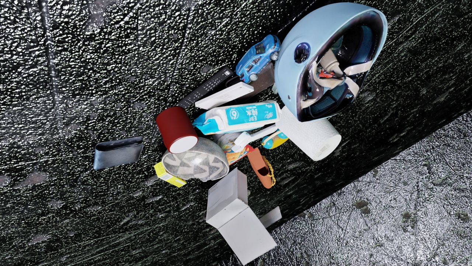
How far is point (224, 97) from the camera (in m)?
0.77
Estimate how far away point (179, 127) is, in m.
0.75
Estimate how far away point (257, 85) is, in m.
0.79
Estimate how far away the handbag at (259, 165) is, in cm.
124.3
